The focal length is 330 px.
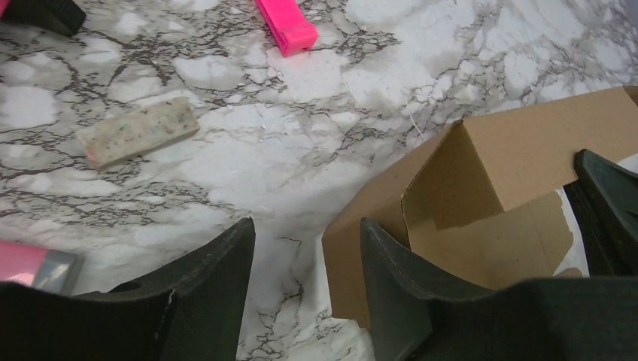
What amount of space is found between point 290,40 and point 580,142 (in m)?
0.186

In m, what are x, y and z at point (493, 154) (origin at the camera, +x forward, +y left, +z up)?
(0.159, -0.084, 0.015)

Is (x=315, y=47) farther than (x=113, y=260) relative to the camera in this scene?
Yes

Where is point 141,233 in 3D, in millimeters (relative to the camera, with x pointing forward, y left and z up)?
(165, 92, -25)

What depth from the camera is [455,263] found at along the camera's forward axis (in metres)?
0.256

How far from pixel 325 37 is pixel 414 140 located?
0.105 metres

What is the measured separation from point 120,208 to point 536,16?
48.6cm

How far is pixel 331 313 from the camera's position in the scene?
0.664 ft

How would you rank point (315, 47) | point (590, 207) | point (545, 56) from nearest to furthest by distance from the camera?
point (590, 207)
point (315, 47)
point (545, 56)

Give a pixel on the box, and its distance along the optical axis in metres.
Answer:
[481, 173], 0.155 metres

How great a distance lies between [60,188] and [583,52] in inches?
23.15

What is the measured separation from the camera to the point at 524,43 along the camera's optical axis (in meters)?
0.373

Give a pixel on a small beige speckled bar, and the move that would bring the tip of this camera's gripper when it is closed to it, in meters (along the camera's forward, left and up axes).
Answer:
(138,131), offset (0.013, 0.084, 0.045)

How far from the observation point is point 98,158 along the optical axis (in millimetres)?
152

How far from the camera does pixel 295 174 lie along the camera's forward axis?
21.0cm

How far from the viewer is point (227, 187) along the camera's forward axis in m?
0.189

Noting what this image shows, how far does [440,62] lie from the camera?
29.7 cm

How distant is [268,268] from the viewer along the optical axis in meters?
0.191

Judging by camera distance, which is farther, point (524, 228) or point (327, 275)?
point (524, 228)
